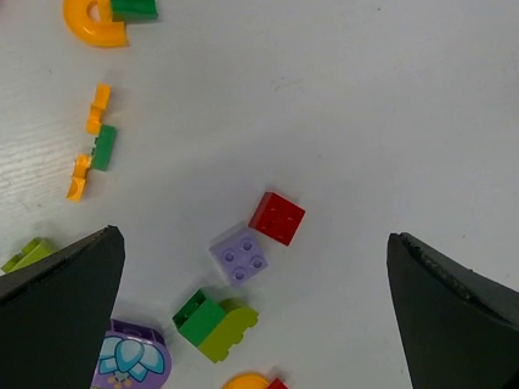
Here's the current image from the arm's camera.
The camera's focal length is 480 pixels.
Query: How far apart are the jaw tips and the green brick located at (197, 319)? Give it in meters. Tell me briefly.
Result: 0.208 m in a straight line.
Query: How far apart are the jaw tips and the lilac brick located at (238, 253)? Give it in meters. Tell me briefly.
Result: 0.212 m in a straight line.
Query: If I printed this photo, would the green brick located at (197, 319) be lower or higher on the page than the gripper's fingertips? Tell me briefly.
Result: In the photo, the green brick located at (197, 319) appears lower than the gripper's fingertips.
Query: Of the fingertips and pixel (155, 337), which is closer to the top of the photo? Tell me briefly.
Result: The fingertips are closer to the top edge than pixel (155, 337).
